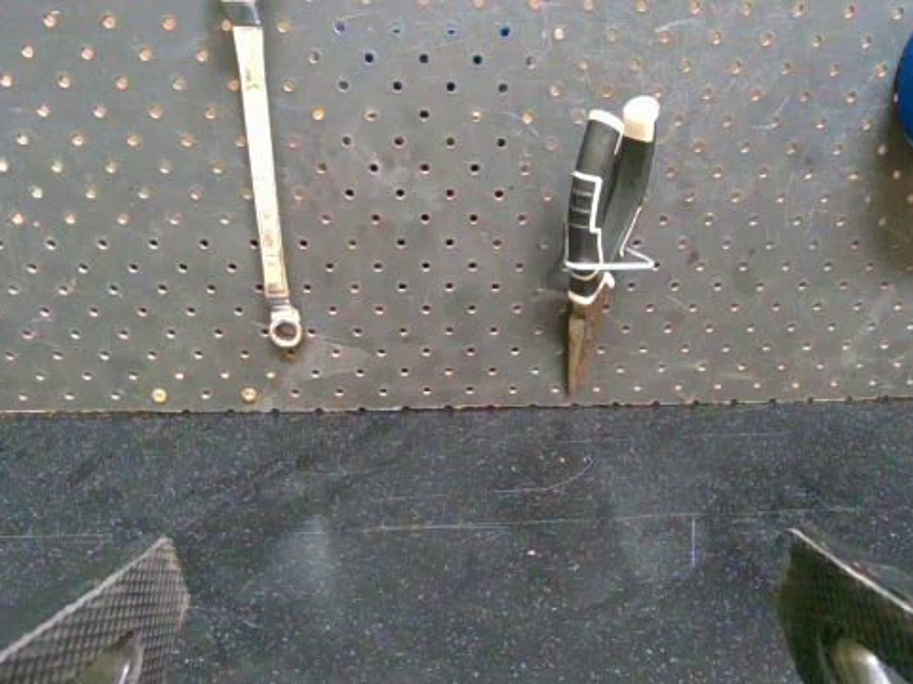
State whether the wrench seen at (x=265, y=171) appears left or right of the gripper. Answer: For alignment with the wrench seen at (x=265, y=171), the direction of travel is left.
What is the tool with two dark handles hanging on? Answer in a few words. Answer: the grey perforated board
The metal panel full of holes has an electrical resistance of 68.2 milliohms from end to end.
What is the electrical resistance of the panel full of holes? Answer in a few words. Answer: 68.2 milliohms
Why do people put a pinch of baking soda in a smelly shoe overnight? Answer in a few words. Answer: to absorb odours
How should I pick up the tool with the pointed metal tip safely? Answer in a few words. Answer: by its handles, tip pointing away
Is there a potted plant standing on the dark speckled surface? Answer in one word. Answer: No
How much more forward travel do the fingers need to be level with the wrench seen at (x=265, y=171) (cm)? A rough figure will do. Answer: The forward offset of the wrench seen at (x=265, y=171) from the gripper's fingertips along the approach axis is 24 centimetres.
